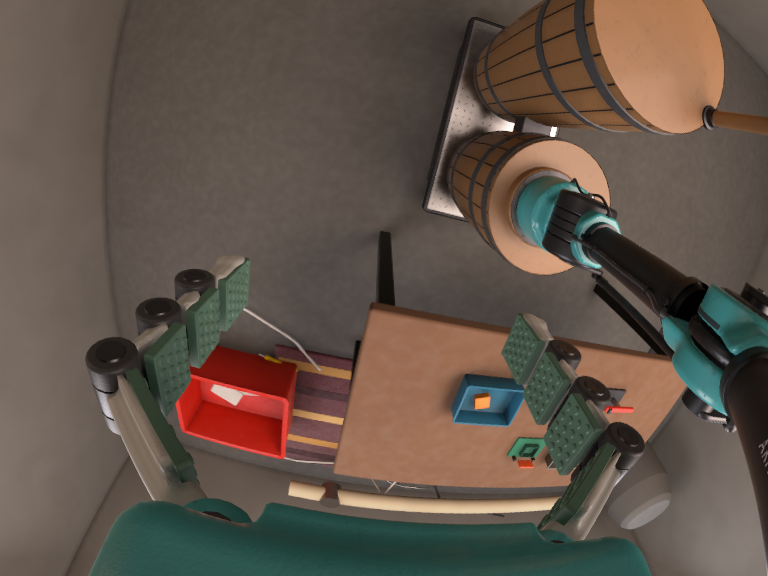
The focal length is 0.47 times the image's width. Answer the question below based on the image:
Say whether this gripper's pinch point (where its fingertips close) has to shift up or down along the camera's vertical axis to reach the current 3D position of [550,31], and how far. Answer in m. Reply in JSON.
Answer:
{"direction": "up", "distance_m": 0.524}

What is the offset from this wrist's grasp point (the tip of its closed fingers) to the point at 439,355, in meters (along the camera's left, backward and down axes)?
(-0.147, -0.778, 0.170)

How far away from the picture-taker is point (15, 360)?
3.130 ft

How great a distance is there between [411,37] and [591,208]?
115.6cm

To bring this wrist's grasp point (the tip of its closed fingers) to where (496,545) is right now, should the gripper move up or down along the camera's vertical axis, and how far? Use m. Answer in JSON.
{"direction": "down", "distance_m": 0.029}

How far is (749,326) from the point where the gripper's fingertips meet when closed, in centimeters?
30.2

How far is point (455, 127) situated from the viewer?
4.134 ft

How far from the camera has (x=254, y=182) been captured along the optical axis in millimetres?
1501

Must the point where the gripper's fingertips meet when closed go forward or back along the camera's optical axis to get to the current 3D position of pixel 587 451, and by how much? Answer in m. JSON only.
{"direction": "back", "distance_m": 0.055}

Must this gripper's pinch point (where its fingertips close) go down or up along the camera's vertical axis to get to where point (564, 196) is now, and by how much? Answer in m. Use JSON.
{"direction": "up", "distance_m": 0.181}

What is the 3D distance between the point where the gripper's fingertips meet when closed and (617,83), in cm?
60.0

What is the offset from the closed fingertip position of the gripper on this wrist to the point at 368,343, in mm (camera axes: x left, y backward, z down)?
(40, -760, 134)

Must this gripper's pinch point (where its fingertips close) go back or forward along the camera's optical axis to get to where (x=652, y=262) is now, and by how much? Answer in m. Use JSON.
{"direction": "forward", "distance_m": 0.219}

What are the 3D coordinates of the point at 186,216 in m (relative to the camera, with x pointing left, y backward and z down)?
(0.976, -1.559, -0.353)

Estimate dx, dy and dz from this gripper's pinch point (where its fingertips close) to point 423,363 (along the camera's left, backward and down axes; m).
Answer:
(-0.106, -0.788, 0.193)

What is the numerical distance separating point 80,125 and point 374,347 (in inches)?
66.75

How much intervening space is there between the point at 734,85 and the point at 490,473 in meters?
2.582

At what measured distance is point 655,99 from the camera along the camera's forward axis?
443 millimetres

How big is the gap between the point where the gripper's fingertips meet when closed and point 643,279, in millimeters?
395

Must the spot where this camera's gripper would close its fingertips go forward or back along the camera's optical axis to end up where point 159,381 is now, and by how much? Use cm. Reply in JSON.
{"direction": "back", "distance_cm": 7.1}
